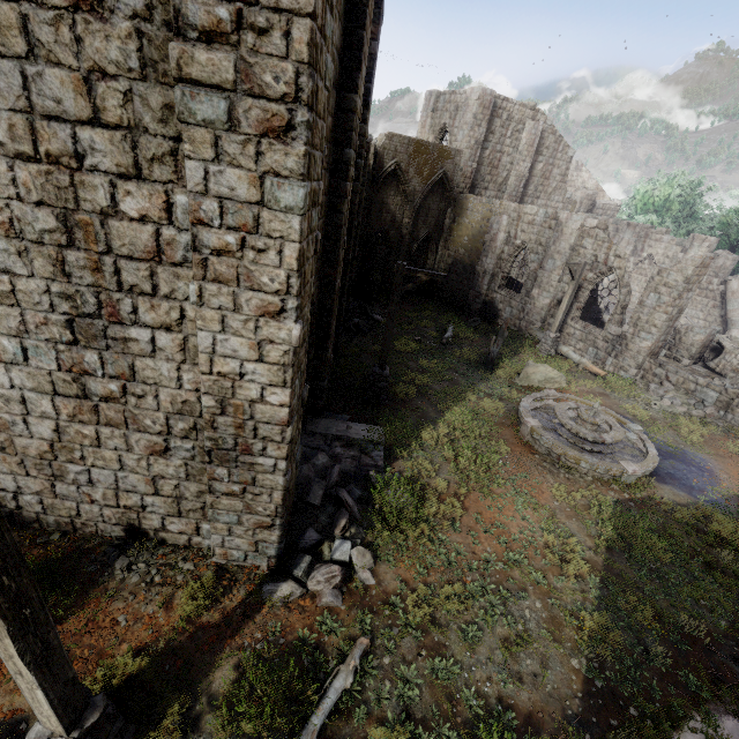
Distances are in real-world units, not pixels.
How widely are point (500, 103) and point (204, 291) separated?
27.7 meters

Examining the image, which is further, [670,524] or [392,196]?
[392,196]

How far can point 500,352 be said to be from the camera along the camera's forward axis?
18.5 meters

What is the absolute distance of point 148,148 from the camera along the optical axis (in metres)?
4.17

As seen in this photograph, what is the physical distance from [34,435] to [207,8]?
669 cm

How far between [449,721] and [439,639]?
107 centimetres

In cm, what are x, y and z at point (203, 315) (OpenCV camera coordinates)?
(-214, -69, 478)

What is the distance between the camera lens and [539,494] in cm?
962

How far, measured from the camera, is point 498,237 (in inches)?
894

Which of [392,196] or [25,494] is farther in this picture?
[392,196]

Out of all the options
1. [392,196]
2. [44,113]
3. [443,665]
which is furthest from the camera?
[392,196]

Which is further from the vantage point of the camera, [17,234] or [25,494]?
[25,494]

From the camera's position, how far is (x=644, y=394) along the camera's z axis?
51.5 feet

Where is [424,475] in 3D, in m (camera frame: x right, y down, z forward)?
(1.43, 2.75, 9.62)

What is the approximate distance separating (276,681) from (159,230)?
6.33m

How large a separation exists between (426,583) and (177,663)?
4312 mm

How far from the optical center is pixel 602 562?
26.4 feet

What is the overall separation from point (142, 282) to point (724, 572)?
41.9 ft

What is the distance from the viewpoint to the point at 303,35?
11.2 ft

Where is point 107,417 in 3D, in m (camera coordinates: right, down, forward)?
(-4.22, 0.77, 5.96)

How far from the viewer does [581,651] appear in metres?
6.42

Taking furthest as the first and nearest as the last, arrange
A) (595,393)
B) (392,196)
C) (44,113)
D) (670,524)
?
(392,196) > (595,393) > (670,524) > (44,113)

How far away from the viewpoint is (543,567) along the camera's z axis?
7766mm
